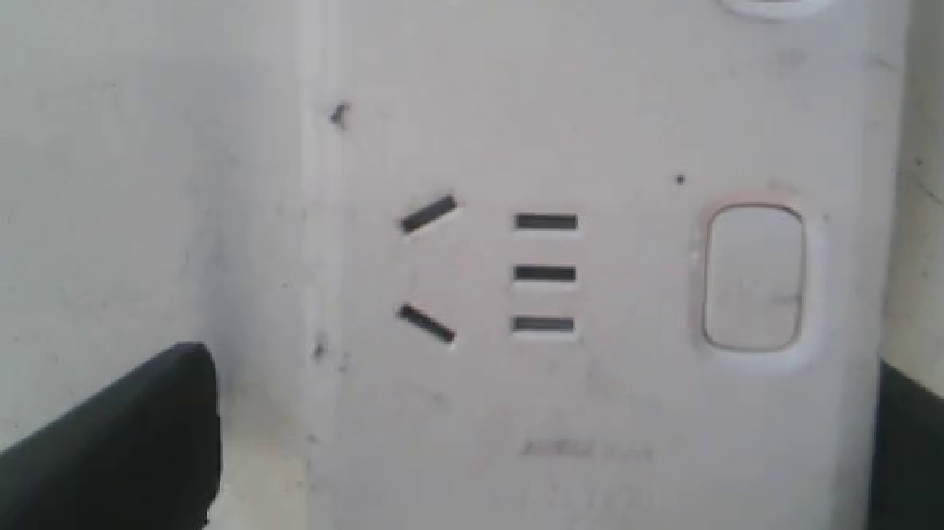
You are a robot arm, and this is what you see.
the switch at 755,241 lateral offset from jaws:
2.6 cm to the right
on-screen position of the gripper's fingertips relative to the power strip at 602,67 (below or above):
below
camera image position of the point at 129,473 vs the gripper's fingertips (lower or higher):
lower
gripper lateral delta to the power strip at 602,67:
0.9 cm to the right
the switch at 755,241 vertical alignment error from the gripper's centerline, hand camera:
3.5 cm up
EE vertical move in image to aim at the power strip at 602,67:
up
